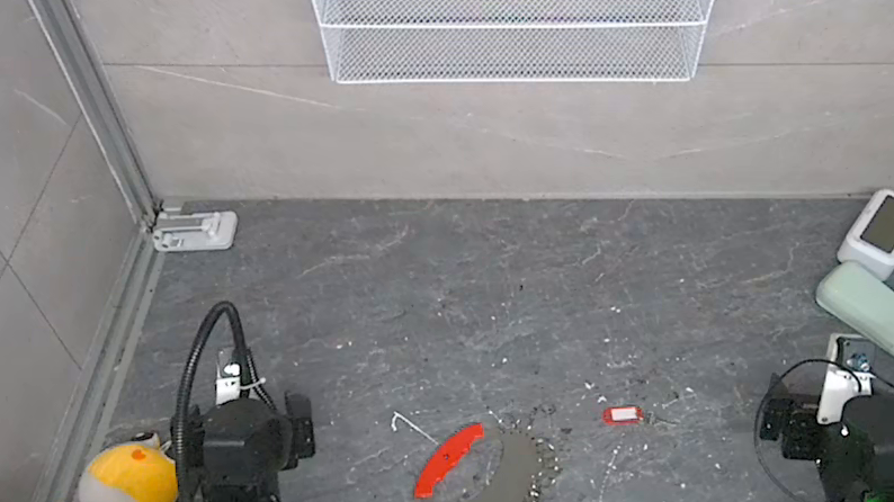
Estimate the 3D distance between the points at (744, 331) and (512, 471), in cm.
37.0
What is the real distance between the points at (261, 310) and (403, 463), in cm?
30.6
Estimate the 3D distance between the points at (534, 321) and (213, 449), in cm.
49.9
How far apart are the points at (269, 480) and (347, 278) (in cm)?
41.5
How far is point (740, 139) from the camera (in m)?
1.188
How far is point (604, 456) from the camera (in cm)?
97.0
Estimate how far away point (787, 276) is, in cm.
115.4
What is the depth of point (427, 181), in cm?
125.1
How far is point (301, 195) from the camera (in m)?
1.269
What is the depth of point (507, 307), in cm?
111.3
